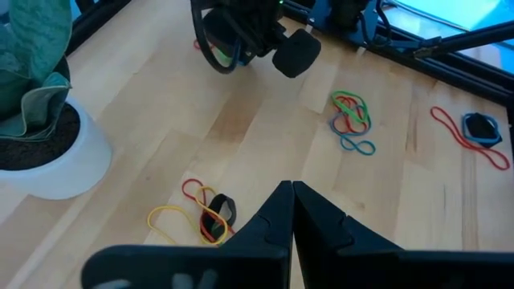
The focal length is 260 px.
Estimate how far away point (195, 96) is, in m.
0.387
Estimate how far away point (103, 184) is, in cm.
30.8
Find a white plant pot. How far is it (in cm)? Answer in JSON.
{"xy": [49, 166], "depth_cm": 23.9}
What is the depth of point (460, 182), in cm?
39.3
